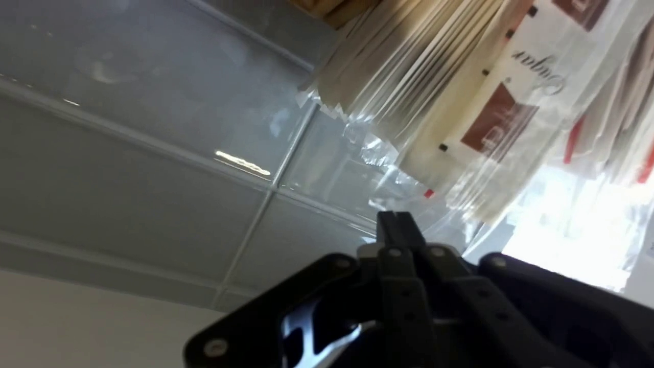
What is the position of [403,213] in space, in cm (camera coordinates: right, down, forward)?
(3.2, 1.2, 16.2)

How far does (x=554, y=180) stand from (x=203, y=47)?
23.8cm

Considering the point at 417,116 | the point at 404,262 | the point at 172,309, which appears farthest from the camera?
the point at 172,309

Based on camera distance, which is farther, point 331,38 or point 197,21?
point 331,38

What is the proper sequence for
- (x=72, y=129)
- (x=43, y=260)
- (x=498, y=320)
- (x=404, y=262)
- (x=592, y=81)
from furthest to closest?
1. (x=43, y=260)
2. (x=72, y=129)
3. (x=592, y=81)
4. (x=404, y=262)
5. (x=498, y=320)

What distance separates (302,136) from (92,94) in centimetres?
15.2

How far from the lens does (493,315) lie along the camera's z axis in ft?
0.290

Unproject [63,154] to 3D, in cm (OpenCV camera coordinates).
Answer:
(-18.4, -2.2, 26.0)

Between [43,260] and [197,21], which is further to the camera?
[43,260]

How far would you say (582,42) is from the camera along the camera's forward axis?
165mm

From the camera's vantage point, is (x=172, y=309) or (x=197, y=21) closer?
(x=197, y=21)

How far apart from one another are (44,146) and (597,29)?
1.071ft

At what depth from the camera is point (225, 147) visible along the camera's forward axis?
0.975ft

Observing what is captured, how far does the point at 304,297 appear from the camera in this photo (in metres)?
0.102

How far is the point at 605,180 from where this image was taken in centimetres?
18.6

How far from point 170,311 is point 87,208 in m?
0.110

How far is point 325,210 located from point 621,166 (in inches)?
8.86

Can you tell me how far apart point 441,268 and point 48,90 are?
0.266 m

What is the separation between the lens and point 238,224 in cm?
32.6

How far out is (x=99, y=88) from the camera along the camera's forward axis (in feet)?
0.829

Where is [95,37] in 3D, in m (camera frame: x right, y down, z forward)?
(-0.150, -0.096, 0.241)

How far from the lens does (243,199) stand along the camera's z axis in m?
0.319

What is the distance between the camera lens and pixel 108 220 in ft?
0.942
